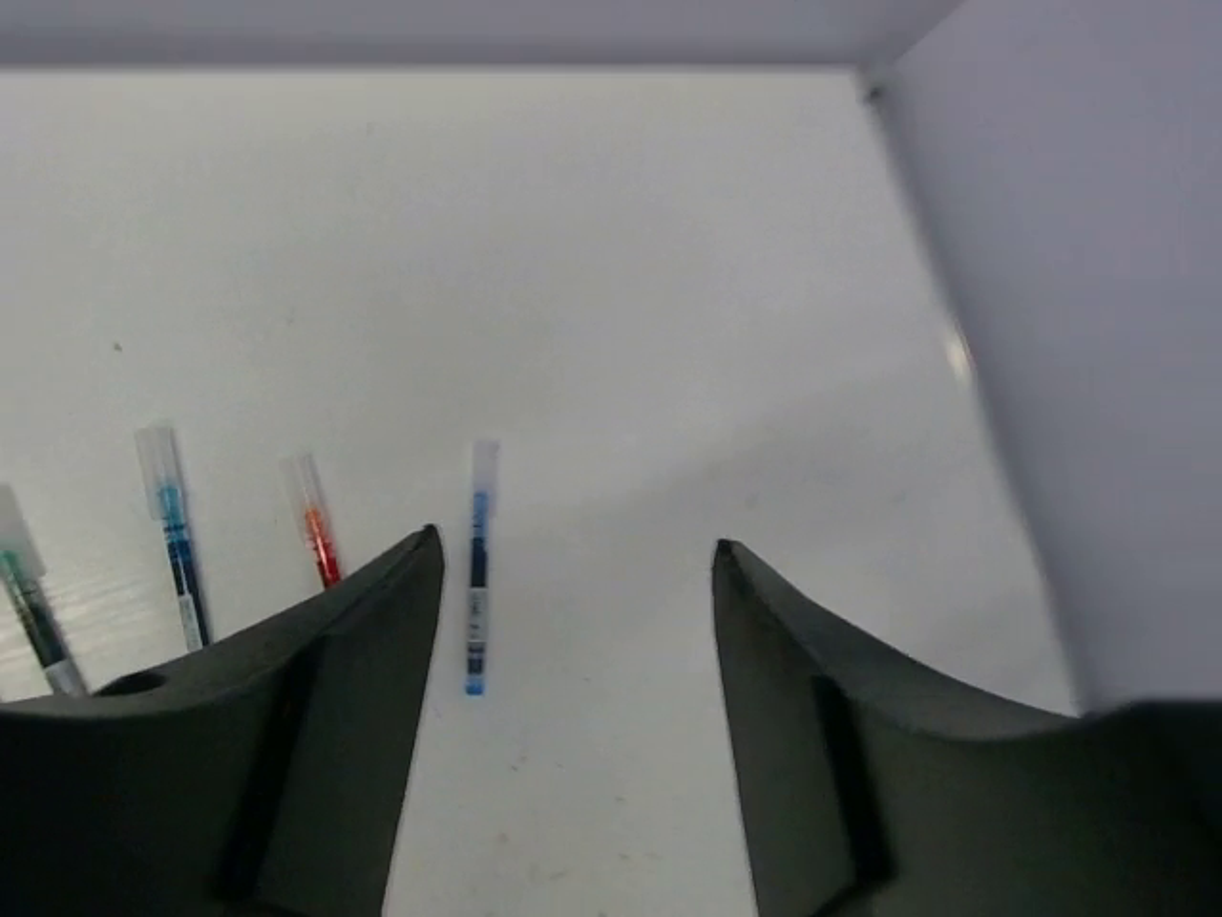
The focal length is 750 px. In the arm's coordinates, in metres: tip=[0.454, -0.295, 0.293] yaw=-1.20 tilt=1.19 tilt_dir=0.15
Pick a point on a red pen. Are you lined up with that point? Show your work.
Red pen: pixel (298, 469)
Spot straight below the gripper: (348, 613)
Error right in the picture ~ -0.033 m
Error up in the picture ~ 0.073 m
Picture right, in the arm's axes = (cos(yaw), sin(yaw)) = (cos(-1.20), sin(-1.20)) = (0.362, -0.932)
Picture up, in the arm's axes = (-sin(yaw), cos(yaw)) = (0.932, 0.362)
Move = error right * picture right + error up * picture up = -0.033 * (0.362, -0.932) + 0.073 * (0.932, 0.362) = (0.056, 0.057) m
New position = tip + move = (0.454, -0.295) + (0.056, 0.057) = (0.510, -0.238) m
Distance to move = sqrt(0.056**2 + 0.057**2) = 0.080 m
Lined up (within 0.02 m)? 0.080 >= 0.02, so no
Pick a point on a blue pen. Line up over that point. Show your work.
Blue pen: pixel (485, 449)
Spot straight below the gripper: (348, 613)
Error right in the picture ~ 0.067 m
Error up in the picture ~ 0.096 m
Picture right, in the arm's axes = (cos(yaw), sin(yaw)) = (cos(-1.20), sin(-1.20)) = (0.362, -0.932)
Picture up, in the arm's axes = (-sin(yaw), cos(yaw)) = (0.932, 0.362)
Move = error right * picture right + error up * picture up = 0.067 * (0.362, -0.932) + 0.096 * (0.932, 0.362) = (0.114, -0.028) m
New position = tip + move = (0.454, -0.295) + (0.114, -0.028) = (0.568, -0.323) m
Distance to move = sqrt(0.114**2 + (-0.028)**2) = 0.117 m
Lined up already (within 0.02 m)? 0.117 >= 0.02, so no
